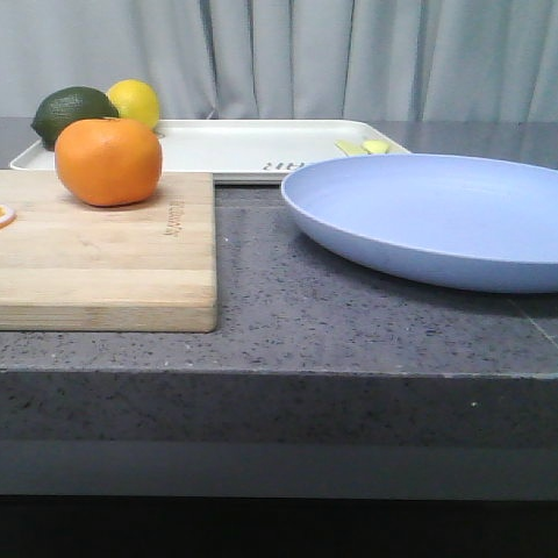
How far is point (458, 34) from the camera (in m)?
0.781
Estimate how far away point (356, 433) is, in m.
0.256
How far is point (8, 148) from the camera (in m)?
0.871
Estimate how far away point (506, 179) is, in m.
0.444
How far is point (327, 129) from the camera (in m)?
0.729
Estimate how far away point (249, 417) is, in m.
0.253
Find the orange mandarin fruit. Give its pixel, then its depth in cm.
(98, 161), 36.7 cm
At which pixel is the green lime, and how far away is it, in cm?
(63, 106), 58.9 cm
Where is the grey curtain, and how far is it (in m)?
(200, 59), 0.791 m
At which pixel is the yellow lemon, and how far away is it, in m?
(133, 99), 0.644 m
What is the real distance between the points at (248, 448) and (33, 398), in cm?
10.8
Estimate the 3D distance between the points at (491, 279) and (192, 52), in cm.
62.3
